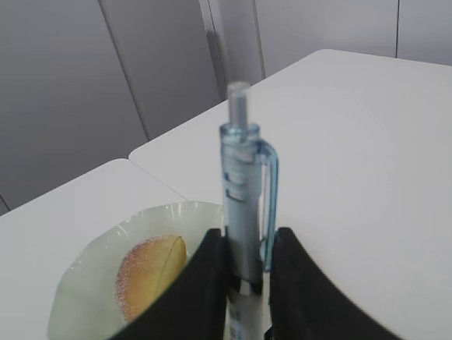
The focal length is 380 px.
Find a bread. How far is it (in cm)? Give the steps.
Location: (151, 272)
Edges: (118, 302), (178, 236)
Span in pixels = √((178 − 118)² + (302 − 236)²) = 89 px
True span ≈ 9.7 cm
Distance from the camera = focal length × true span ÷ span in pixels = 380 × 9.7 ÷ 89 = 41.4 cm
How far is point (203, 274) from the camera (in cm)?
8.8
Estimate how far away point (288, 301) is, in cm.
8.1
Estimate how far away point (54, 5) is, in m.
0.959
